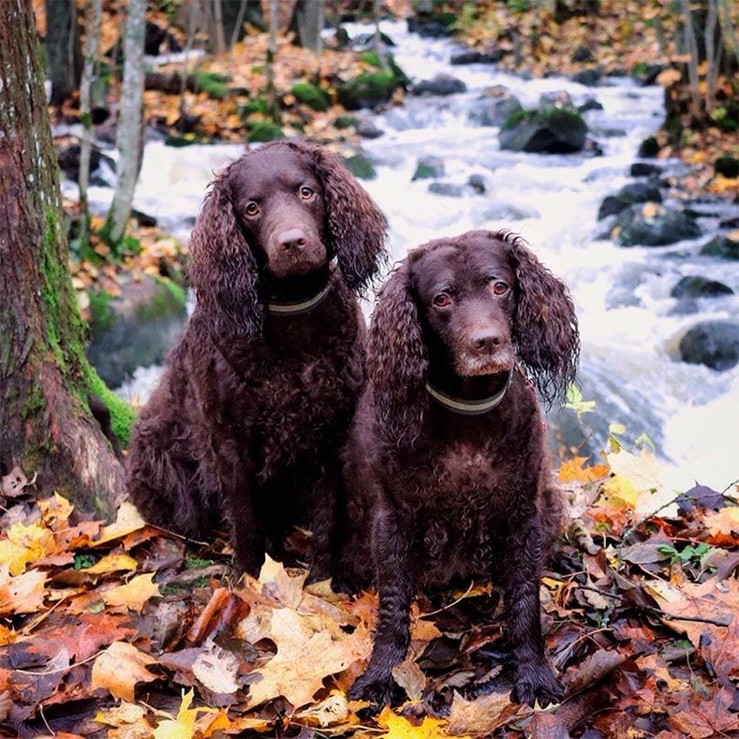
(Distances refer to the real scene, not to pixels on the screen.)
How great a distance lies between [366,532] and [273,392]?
69 centimetres

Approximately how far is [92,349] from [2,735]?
5674 millimetres

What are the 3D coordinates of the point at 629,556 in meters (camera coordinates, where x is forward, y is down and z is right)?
(3.92, 0.79, 1.10)

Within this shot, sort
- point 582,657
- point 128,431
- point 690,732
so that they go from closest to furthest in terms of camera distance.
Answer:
point 690,732, point 582,657, point 128,431

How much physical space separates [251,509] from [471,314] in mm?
1594

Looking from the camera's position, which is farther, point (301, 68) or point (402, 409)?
point (301, 68)

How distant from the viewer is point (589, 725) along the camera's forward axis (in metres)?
3.01

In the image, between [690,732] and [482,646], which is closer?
[690,732]

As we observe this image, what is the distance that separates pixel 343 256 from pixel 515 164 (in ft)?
37.4

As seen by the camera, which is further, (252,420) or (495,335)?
(252,420)

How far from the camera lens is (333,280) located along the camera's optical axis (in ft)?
12.7

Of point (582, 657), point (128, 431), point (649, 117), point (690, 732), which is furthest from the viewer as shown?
point (649, 117)

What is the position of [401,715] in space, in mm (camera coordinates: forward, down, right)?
(3133, 1170, 107)

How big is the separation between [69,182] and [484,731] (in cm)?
1036

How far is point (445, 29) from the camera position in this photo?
80.3ft

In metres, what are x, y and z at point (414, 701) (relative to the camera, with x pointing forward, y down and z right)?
(3.17, 1.14, 0.15)

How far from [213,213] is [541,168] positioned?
37.6ft

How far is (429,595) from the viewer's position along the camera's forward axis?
384 cm

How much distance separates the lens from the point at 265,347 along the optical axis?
12.4 ft

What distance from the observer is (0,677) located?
3080 mm

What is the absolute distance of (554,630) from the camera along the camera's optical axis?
355cm

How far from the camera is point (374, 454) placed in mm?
3361

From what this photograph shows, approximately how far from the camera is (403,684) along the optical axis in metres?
3.21
